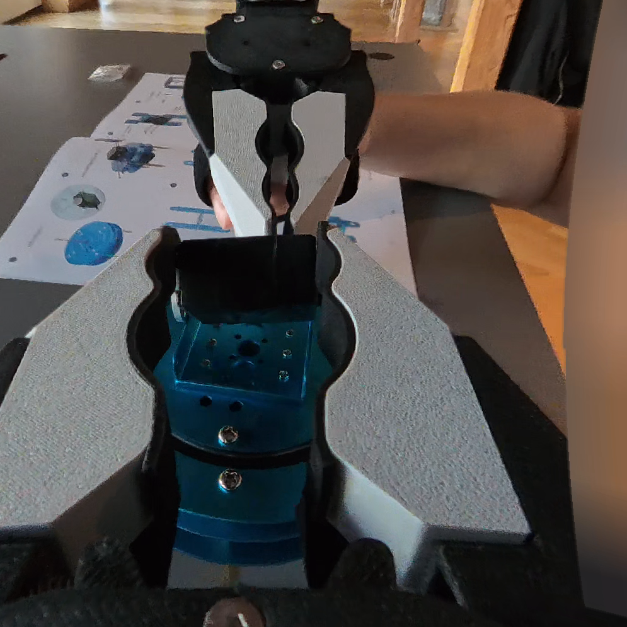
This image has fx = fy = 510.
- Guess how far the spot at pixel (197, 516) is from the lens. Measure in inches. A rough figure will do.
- About 5 inches from the camera.
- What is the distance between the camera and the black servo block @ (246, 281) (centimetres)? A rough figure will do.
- The depth is 14 centimetres.
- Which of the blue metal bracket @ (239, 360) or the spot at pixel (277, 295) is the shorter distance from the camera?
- The spot at pixel (277, 295) is the nearer one.
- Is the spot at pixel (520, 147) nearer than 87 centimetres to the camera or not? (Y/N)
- Y.
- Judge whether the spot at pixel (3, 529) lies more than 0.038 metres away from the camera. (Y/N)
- Y.
